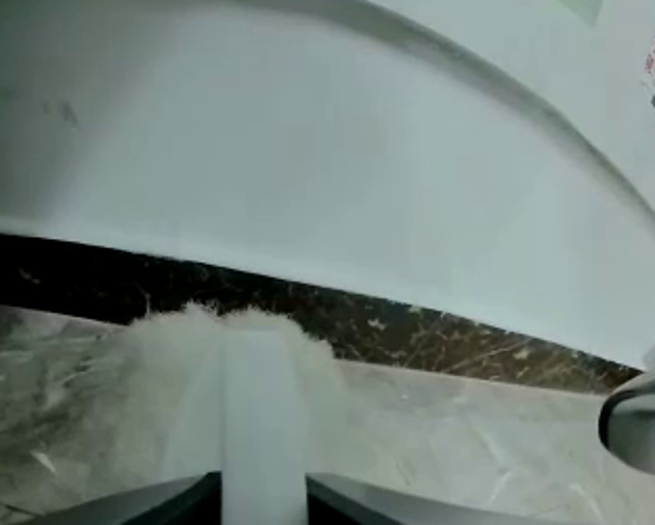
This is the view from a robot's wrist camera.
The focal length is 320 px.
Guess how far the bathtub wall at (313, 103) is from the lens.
Estimated at 10.0 inches.

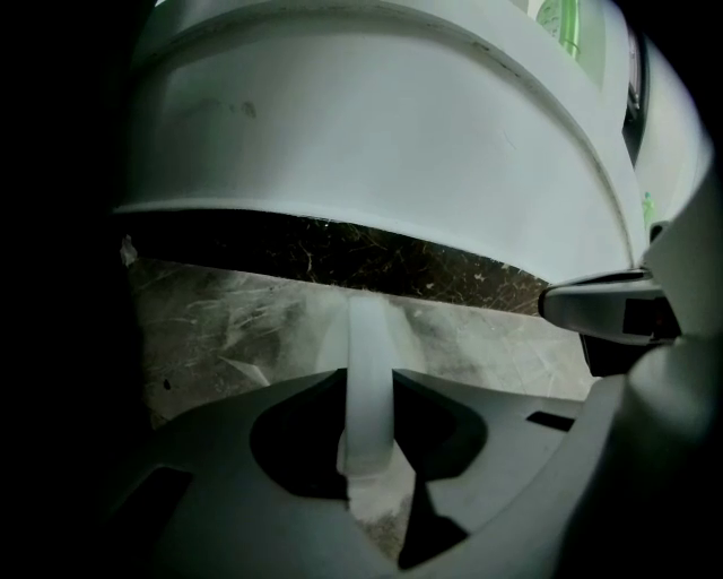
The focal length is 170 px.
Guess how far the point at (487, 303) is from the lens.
Estimated at 10.7 inches.

